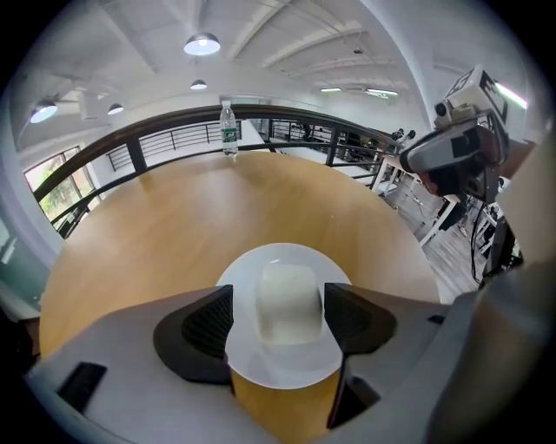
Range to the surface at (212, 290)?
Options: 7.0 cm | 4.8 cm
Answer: 7.0 cm
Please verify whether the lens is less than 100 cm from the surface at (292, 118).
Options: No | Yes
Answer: Yes
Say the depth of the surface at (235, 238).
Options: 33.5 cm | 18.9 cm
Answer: 18.9 cm
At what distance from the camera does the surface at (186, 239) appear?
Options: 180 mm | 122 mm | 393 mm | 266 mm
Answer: 180 mm
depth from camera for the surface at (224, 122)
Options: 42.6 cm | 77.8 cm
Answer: 42.6 cm
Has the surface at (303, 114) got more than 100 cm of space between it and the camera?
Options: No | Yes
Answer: No
